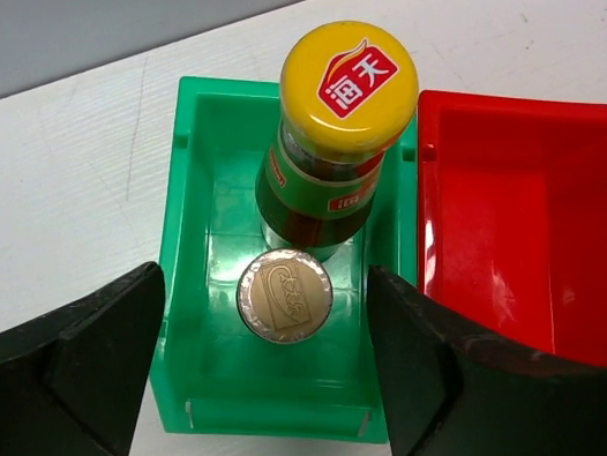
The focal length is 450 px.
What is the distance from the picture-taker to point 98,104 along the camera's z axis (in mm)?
299

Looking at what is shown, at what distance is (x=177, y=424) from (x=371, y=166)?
17.7 centimetres

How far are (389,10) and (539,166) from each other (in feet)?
0.496

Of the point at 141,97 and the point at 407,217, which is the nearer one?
the point at 407,217

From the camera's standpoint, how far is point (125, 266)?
0.920 feet

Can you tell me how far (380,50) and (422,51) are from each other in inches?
9.68

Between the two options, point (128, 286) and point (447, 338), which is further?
point (128, 286)

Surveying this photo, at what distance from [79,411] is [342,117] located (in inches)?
3.24

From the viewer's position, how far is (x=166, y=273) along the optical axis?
0.671ft

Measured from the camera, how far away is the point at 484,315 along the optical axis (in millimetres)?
288

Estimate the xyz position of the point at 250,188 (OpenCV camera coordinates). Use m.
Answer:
(-0.034, -0.025, 0.290)

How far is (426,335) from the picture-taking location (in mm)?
88

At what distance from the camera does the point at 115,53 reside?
0.997ft

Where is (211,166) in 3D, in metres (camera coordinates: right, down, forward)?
(-0.056, -0.038, 0.276)

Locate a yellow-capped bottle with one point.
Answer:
(347, 86)

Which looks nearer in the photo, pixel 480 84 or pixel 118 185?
pixel 118 185

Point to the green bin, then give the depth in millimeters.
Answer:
(190, 288), 235 millimeters

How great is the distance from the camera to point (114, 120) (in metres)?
0.298

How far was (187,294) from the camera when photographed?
226 millimetres
